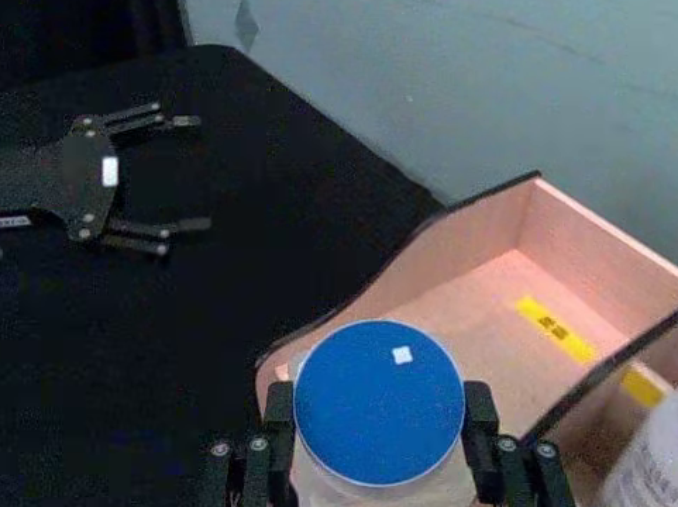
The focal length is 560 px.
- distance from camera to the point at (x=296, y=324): 41.5 centimeters.
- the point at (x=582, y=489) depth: 27.8 centimeters.
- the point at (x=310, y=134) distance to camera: 61.3 centimeters.
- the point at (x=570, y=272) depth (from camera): 31.8 centimeters.
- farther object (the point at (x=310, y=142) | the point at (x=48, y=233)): The point at (x=310, y=142).
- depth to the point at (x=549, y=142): 39.9 centimeters.
